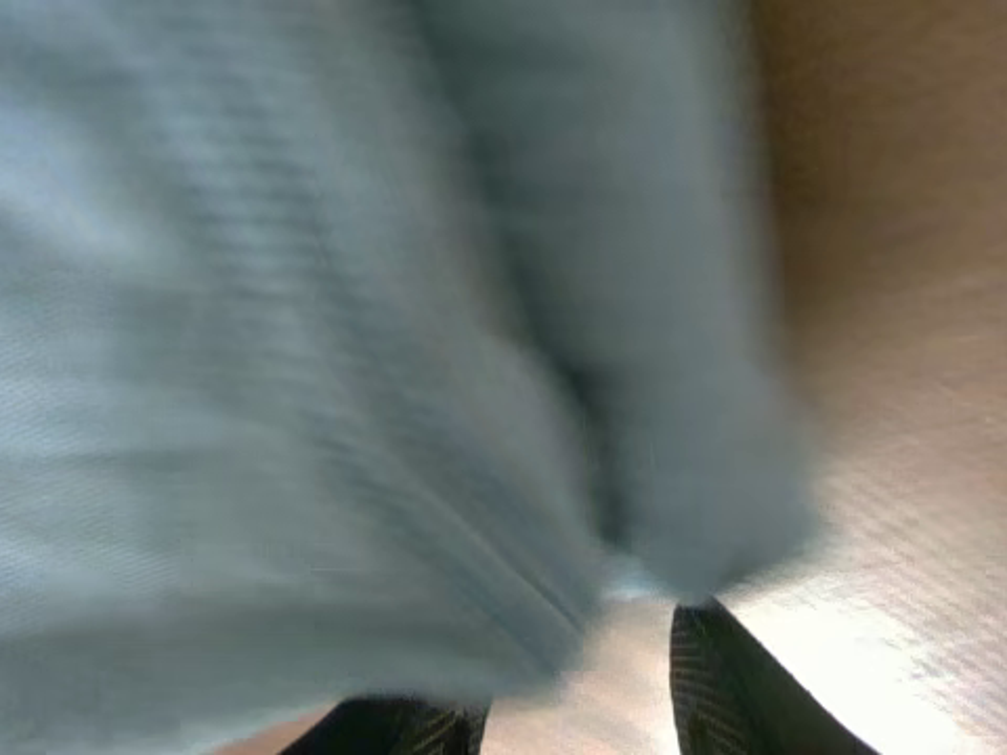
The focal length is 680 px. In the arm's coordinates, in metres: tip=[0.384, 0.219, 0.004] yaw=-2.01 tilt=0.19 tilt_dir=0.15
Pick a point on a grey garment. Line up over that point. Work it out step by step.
Grey garment: at (338, 321)
Going straight down, the gripper lands at: (585, 574)
Offset right in the picture ≈ -0.037 m
Offset up in the picture ≈ 0.040 m
Picture right, in the arm's axes = (cos(yaw), sin(yaw)) = (cos(-2.01), sin(-2.01)) = (-0.425, -0.905)
Picture up, in the arm's axes = (-sin(yaw), cos(yaw)) = (0.905, -0.425)
Move = offset right × picture right + offset up × picture up = -0.037 × (-0.425, -0.905) + 0.040 × (0.905, -0.425) = (0.052, 0.016) m
Goal = tip + move = (0.384, 0.219) + (0.052, 0.016) = (0.436, 0.235) m
Length of the move = √(0.052² + 0.016²) = 0.054 m
Lined up before moving (within 0.02 m)? 0.054 ≥ 0.02, so no
